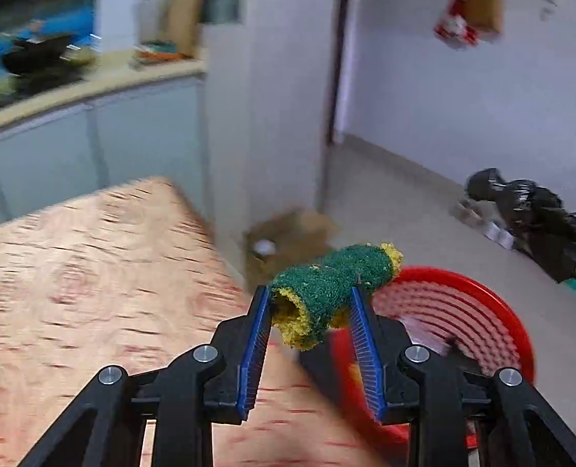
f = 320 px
**Question:** Say how far the rolled green-and-yellow sponge at (x=333, y=288) is from point (x=232, y=281).
**Answer:** The distance is about 19.4 centimetres.

**Question:** Depth of the rolled green-and-yellow sponge at (x=333, y=288) from the viewer?
**Answer:** The depth is 11.7 centimetres.

**Question:** how far is it point (x=293, y=212) to point (x=246, y=169)
**Answer:** 29.3 centimetres or so.

**Question:** For this image, determine the depth of point (x=246, y=169).
**Answer:** Close to 93.1 centimetres.

**Question:** I'd like to know which is nearer the camera: point (x=232, y=281) or point (x=375, y=386).
**Answer:** Point (x=375, y=386) is closer to the camera.

**Question:** Measure the straight-line distance from point (x=375, y=386) to point (x=106, y=100).
**Answer:** Estimated: 98.5 centimetres.

